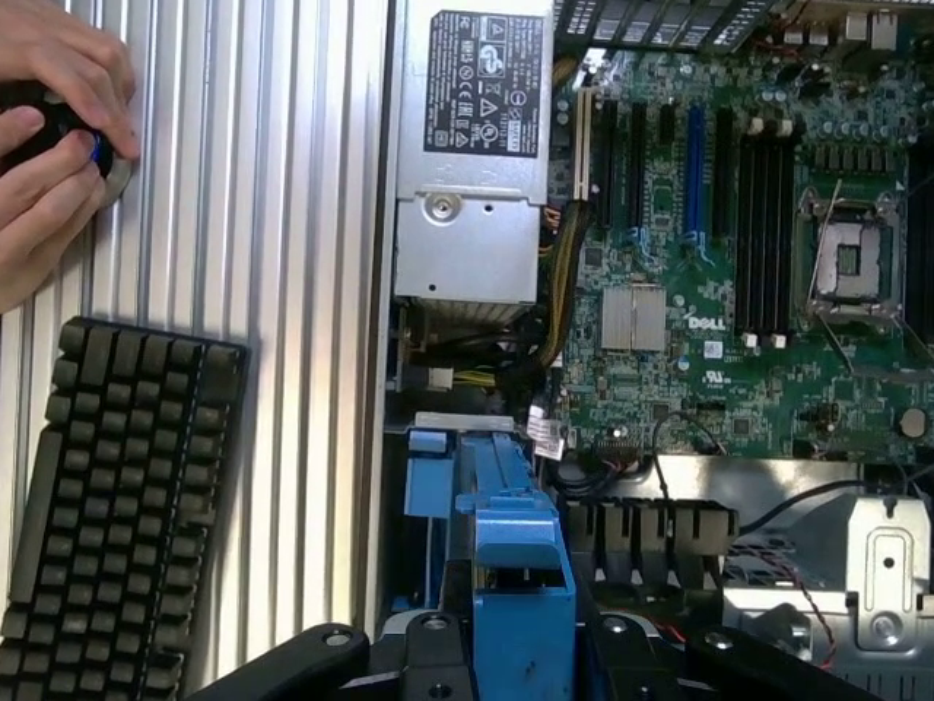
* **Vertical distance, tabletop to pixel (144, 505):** 3.4cm.
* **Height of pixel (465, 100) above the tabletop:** 17.1cm.
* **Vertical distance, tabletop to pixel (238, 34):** 0.0cm.
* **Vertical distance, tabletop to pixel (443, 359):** 9.1cm.
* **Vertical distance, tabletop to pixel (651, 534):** 10.2cm.
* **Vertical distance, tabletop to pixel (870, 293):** 3.4cm.
